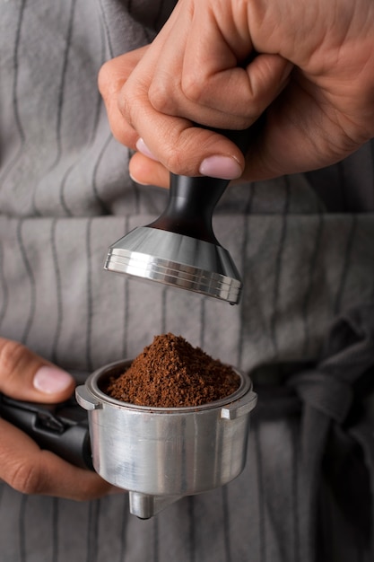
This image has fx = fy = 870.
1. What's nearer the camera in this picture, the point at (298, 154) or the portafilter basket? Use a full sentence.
Comparing how far the point at (298, 154) and the portafilter basket are from the camera, the nearer is the portafilter basket.
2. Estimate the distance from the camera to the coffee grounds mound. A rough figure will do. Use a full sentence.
From the viewpoint of this photo, the coffee grounds mound is 38cm away.
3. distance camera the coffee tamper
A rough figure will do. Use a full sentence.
Looking through the camera, the coffee tamper is about 36cm away.
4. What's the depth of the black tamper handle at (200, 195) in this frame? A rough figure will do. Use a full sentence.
By my estimate, the black tamper handle at (200, 195) is 38cm from the camera.
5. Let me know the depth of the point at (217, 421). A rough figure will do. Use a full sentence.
Along the camera's viewing axis, the point at (217, 421) is 36cm out.
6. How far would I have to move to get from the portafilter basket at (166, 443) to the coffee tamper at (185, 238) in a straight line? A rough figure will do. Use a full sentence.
In the real scene, the portafilter basket at (166, 443) and the coffee tamper at (185, 238) are separated by 8cm, point to point.
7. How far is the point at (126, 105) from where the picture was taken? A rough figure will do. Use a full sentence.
From where the picture was taken, the point at (126, 105) is about 38cm away.
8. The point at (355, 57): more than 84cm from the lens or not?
no
